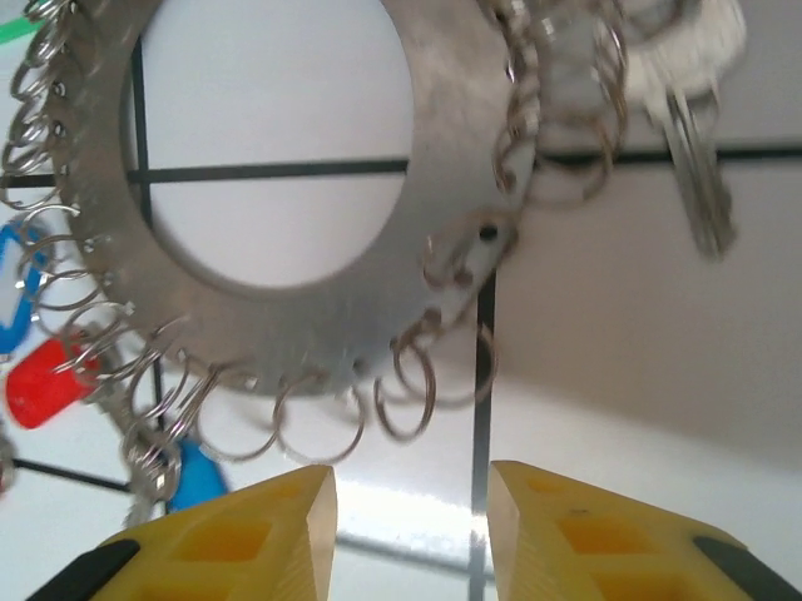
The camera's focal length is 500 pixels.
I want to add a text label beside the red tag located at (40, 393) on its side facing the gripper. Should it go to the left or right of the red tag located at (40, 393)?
Right.
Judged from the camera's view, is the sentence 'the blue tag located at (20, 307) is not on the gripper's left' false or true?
False.
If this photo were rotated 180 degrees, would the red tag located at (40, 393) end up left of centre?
No.
